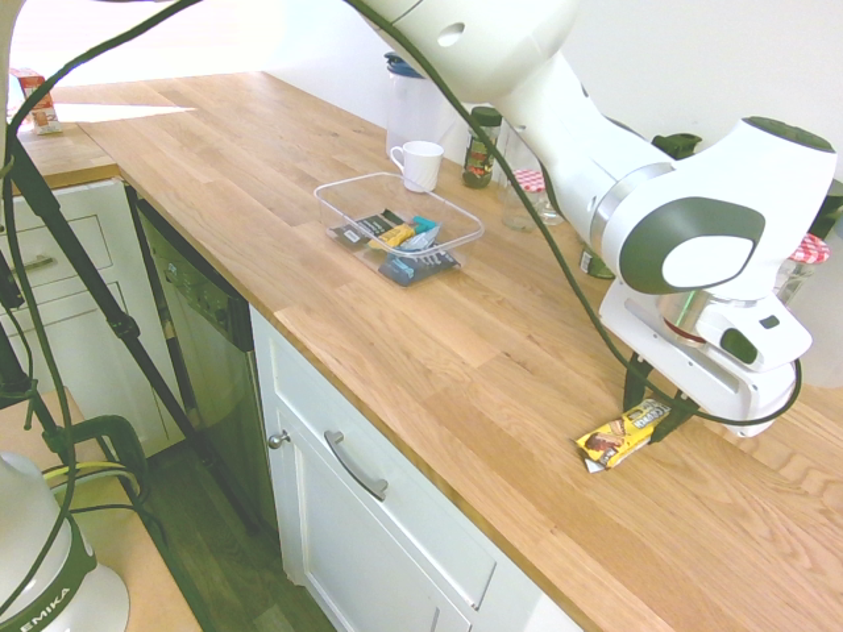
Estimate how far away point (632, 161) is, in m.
0.397
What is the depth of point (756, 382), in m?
0.431
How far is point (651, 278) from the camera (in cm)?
37.7
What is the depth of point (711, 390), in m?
0.481
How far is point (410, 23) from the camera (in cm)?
24.2
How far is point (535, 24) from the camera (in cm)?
24.1
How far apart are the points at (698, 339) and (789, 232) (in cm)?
12.3
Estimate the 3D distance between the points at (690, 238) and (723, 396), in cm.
19.8
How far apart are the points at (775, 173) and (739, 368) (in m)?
0.167
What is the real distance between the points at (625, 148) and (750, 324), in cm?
18.0
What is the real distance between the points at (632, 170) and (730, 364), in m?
0.200
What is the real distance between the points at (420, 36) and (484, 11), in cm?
3.2
